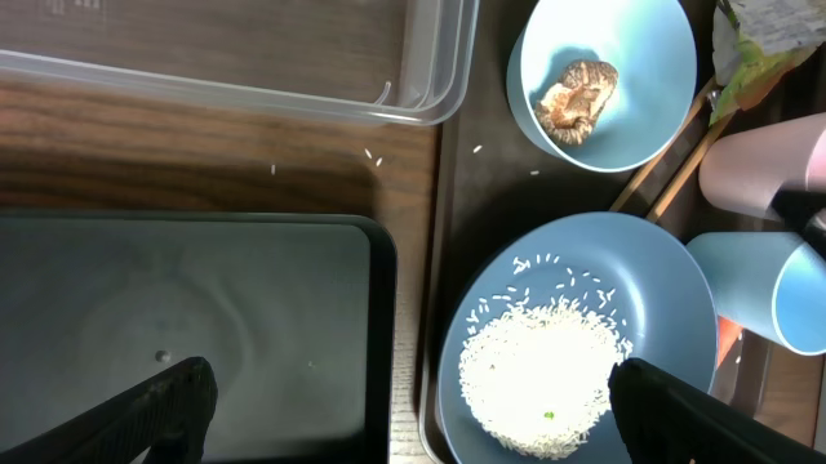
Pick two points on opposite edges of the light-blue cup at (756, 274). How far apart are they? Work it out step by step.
Real size ≈ 6.6 cm
Opposite edges: (756, 232), (756, 333)
Apparent size = 333 - 232 = 101 px
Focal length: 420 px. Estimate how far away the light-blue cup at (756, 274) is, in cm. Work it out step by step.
Depth = focal length · real size / apparent size = 420 · 6.6 / 101 = 27.4 cm
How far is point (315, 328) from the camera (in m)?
0.271
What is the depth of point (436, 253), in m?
0.281
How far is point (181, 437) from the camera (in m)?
0.082
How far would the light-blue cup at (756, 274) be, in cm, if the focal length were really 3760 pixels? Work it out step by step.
Depth = focal length · real size / apparent size = 3760 · 6.6 / 101 = 245.7 cm
